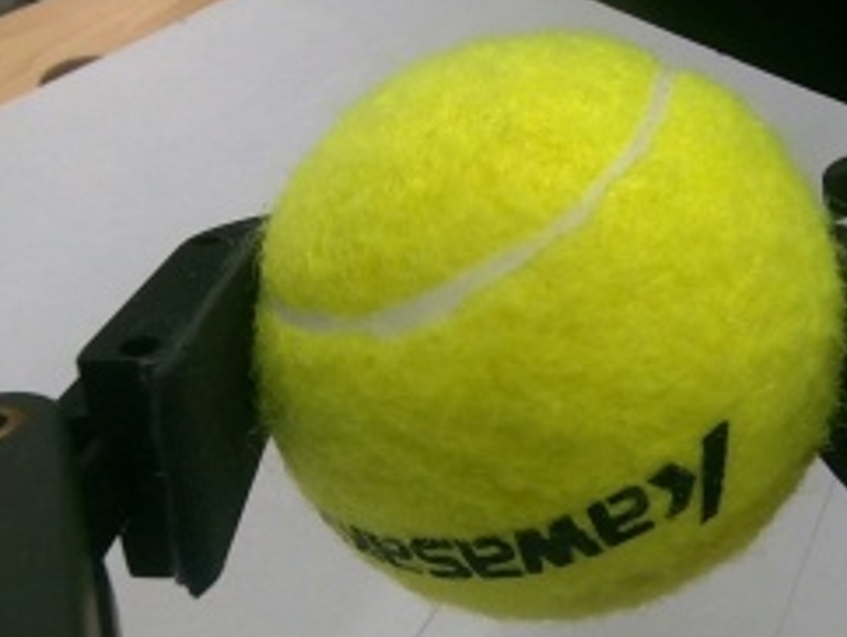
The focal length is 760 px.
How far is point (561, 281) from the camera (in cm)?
7.3
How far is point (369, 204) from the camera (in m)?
0.079
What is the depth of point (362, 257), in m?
0.079
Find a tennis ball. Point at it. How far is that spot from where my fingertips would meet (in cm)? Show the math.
Where the fingertips would meet: at (516, 303), depth ≈ 10.8 cm
Tennis ball: at (551, 295), depth ≈ 7.3 cm
Ahead = object depth − fingertip depth = 7.3 − 10.8 = -3.5 cm
Right of the fingertips ≈ 0.2 cm
Down from the fingertips ≈ 0.1 cm
Distance = √(ahead² + right² + down²) = √((-3.5)² + 0.2² + 0.1²) = 3.5 cm
